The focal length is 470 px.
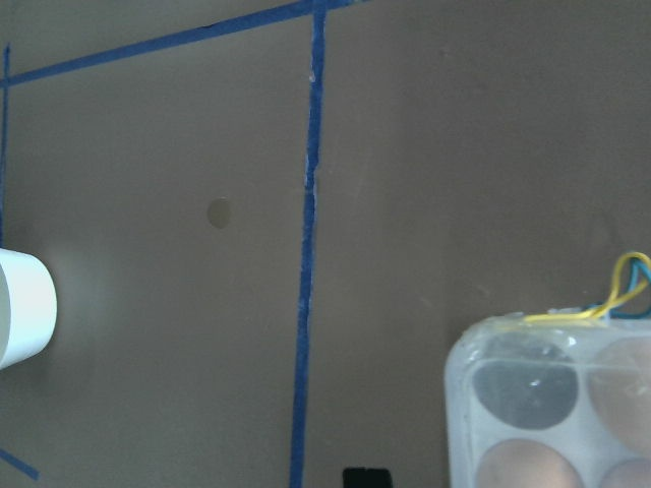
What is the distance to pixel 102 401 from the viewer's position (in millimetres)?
411

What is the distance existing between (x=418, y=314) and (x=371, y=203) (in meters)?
0.068

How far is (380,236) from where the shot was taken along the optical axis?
270 mm

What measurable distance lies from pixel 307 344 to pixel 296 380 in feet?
0.084

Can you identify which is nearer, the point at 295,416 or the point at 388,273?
the point at 388,273

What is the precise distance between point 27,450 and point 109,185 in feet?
0.974

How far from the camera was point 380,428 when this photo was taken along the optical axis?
0.270 metres

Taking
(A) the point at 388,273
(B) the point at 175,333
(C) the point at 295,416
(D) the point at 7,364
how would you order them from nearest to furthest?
(A) the point at 388,273, (C) the point at 295,416, (B) the point at 175,333, (D) the point at 7,364

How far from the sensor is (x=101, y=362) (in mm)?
411

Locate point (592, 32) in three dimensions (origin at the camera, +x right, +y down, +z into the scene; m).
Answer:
(0.121, -0.096, 0.214)

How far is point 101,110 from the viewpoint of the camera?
411 millimetres

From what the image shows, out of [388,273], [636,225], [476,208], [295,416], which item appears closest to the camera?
[636,225]

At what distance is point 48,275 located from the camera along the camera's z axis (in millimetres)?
454

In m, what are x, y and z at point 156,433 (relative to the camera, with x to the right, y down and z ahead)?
(-0.136, 0.152, 0.373)

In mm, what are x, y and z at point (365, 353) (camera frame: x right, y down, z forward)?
(23, 65, 275)

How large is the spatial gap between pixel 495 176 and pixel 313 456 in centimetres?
20.0

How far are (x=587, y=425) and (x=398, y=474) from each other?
0.363 ft

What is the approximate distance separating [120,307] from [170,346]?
0.067 m

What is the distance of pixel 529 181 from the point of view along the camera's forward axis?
9.00 inches

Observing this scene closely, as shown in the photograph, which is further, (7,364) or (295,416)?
(7,364)

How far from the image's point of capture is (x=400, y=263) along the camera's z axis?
0.866 ft

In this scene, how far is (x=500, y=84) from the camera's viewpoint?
0.773 feet

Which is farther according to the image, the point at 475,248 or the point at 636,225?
the point at 475,248
